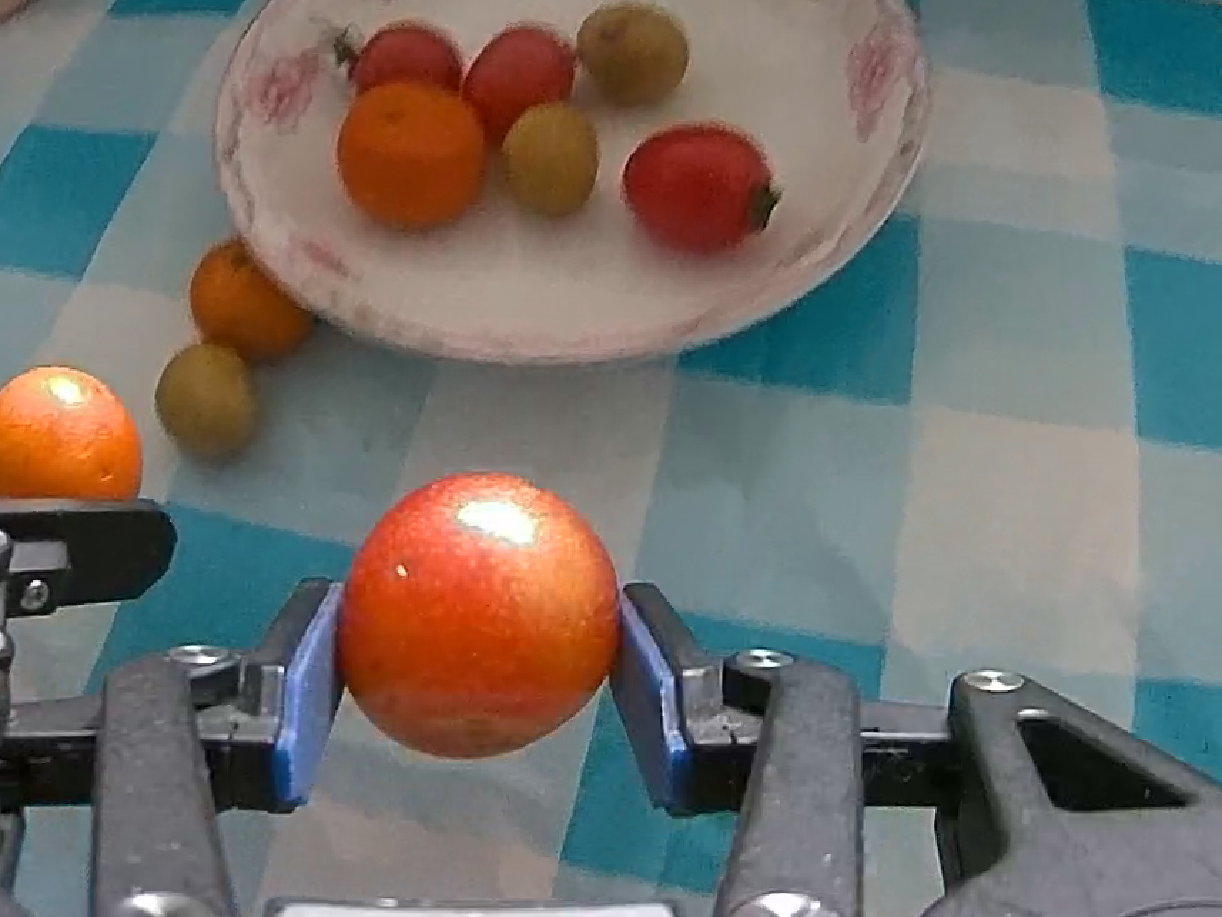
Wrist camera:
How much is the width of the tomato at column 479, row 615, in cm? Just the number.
3.5

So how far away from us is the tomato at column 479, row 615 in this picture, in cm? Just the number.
12.4

